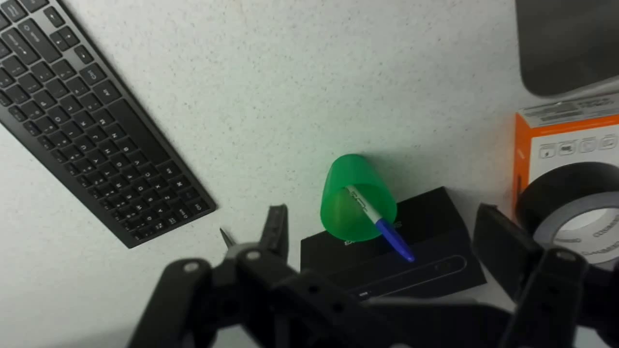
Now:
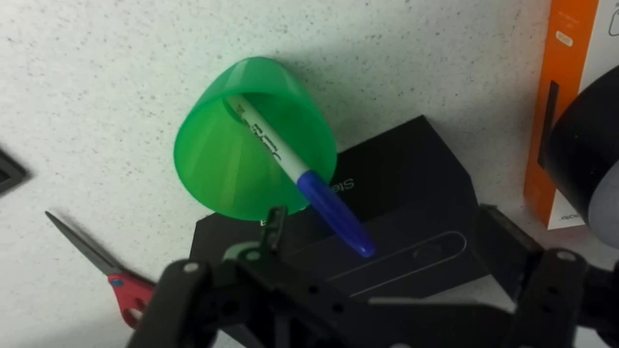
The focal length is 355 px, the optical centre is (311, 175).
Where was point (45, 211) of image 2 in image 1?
[220, 228]
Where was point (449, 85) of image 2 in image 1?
[459, 171]
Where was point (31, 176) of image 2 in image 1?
[217, 208]
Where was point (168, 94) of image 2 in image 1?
[302, 169]
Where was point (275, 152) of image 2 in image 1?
[364, 207]
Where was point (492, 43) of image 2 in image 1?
[483, 151]
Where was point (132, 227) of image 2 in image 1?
hidden
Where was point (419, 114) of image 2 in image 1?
[441, 186]
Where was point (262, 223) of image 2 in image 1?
[345, 241]
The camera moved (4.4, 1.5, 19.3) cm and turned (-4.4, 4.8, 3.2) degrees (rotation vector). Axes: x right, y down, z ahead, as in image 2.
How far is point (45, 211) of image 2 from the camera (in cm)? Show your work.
Match in image 1: (220, 228)
Lens distortion: small
Without the rotation = (220, 228) rotated by (4.4, -4.8, -3.2) degrees = (191, 207)
Parallax in x = 191 - 45 = 146 px
Pixels from centre = 191 - 311 = -120 px
Depth = (focal length * move right - pixels from centre * move ahead) / parallax = (355 * 4.4 - (-120) * 19.3) / 146 = (1562 - (-2316)) / 146 = 3878 / 146 = 26.6 cm
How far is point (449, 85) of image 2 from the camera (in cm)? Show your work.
Match in image 1: (459, 171)
Lens distortion: small
Without the rotation = (459, 171) rotated by (4.4, -4.8, -3.2) degrees = (425, 137)
Parallax in y = 137 - 85 = 52 px
Pixels from centre = 137 - 175 = -38 px
Depth = (focal length * move down - pixels from centre * move ahead) / parallax = (355 * 1.5 - (-38) * 19.3) / 52 = (532.5 - (-733.4)) / 52 = 1265.9 / 52 = 24.3 cm
